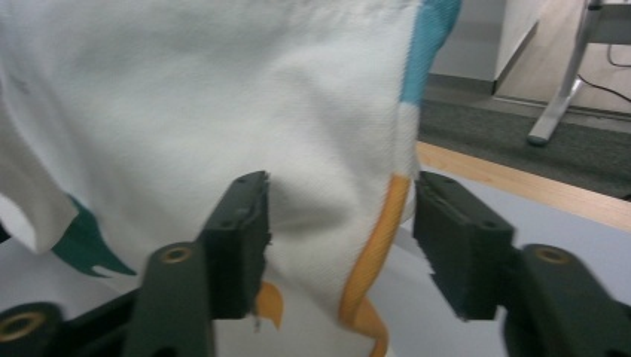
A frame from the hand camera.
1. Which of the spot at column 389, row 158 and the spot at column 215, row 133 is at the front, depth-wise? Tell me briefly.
It's the spot at column 389, row 158.
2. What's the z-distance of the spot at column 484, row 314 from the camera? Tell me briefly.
Close to 3.0 inches.
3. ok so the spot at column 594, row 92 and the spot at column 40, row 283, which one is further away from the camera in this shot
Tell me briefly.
The spot at column 594, row 92 is further away.
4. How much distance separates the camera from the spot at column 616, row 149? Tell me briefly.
Estimated at 46.7 inches.
